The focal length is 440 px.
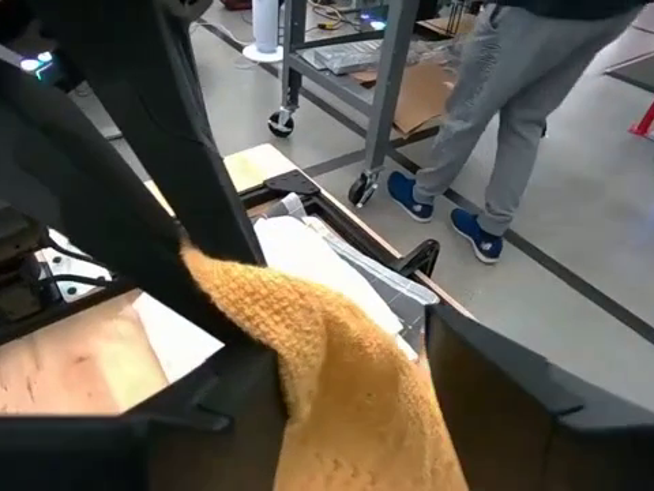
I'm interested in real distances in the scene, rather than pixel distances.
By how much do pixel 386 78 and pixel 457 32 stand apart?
0.866m

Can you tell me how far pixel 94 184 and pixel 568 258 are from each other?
1964 millimetres

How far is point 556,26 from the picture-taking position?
1.119 meters

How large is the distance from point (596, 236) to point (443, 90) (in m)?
0.903

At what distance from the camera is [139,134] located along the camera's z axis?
0.247ft

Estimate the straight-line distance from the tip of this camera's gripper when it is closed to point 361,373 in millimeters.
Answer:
15

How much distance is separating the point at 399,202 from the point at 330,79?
0.567 metres

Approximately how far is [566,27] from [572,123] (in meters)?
1.698

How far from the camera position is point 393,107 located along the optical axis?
1584 millimetres

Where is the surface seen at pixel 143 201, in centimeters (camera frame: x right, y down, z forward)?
(-3.5, -0.9, 8.4)

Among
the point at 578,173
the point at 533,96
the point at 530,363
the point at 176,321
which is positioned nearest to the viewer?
the point at 530,363

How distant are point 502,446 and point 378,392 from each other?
3.7 centimetres

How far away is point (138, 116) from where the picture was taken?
7.4 cm

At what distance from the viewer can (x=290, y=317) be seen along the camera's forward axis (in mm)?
87

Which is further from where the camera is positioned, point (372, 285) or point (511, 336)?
point (511, 336)

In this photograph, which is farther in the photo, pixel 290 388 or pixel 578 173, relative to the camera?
pixel 578 173

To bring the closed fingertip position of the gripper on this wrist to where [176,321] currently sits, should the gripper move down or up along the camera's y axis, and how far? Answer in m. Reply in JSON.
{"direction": "down", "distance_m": 0.057}

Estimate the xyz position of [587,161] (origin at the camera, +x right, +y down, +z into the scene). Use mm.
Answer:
(1362, -438, 2304)

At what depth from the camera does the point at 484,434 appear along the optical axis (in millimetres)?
73

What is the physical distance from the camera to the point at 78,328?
18.04 inches

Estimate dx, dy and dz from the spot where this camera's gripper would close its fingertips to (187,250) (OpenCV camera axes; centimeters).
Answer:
(-3.6, -1.7, -2.5)

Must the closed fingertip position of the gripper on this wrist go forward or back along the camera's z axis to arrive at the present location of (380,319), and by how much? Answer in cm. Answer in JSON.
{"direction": "forward", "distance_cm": 32.5}

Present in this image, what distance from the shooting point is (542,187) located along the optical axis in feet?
6.860

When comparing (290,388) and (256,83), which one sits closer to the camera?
(290,388)

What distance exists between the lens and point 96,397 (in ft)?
1.341

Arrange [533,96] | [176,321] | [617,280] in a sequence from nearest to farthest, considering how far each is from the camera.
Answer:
[176,321], [533,96], [617,280]

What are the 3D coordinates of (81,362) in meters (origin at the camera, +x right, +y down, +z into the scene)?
(-0.244, 0.115, 0.431)
